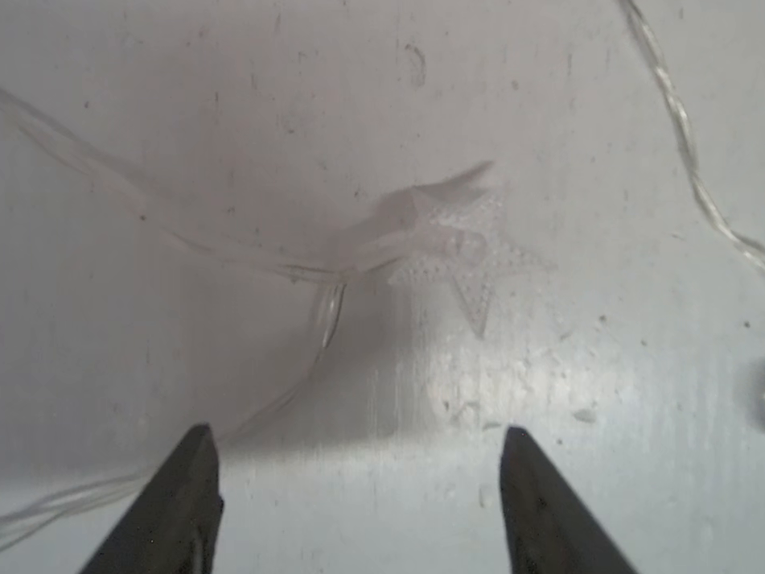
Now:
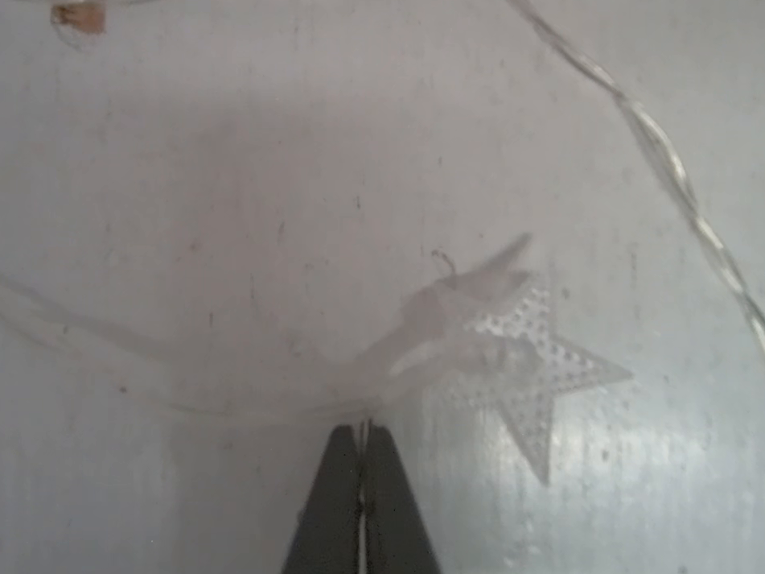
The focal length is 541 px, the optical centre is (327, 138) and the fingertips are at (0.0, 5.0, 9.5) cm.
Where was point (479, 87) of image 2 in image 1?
out of view
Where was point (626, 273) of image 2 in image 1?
[563, 70]
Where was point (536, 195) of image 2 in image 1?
[491, 1]
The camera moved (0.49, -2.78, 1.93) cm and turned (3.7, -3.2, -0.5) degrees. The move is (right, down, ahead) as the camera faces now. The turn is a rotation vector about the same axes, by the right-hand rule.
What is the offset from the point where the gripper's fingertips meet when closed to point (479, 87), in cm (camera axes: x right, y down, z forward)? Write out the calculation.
Match in image 1: out of view, so can't triangulate
Depth by eye ~ 9.5 cm
Right of the camera = (x - centre x) * depth / focal length = (479 - 327) * 9.5 / 541 = 2.7 cm
Down from the camera = (y - centre y) * depth / focal length = (87 - 138) * 9.5 / 541 = -0.9 cm
From the fingertips = (right, down, depth) - fingertips = (2.7, -0.9, 9.5) - (0.0, 5.0, 9.5) = (2.7, -5.9, 0.0) cm
If I closed now, would that point be between the fingertips? no
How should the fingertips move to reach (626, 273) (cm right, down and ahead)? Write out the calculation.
Match in image 1: (563, 70)
Lens distortion: small, but non-square pixels can throw off triangulation
Depth by eye ~ 9.5 cm
Right of the camera ~ 5.2 cm
Down from the camera ~ 2.2 cm
From the fingertips = (right, down, depth) - fingertips = (5.2, 2.2, 9.5) - (0.0, 5.0, 9.5) = (5.2, -2.8, 0.0) cm
If I closed now, would that point be between the fingertips? no
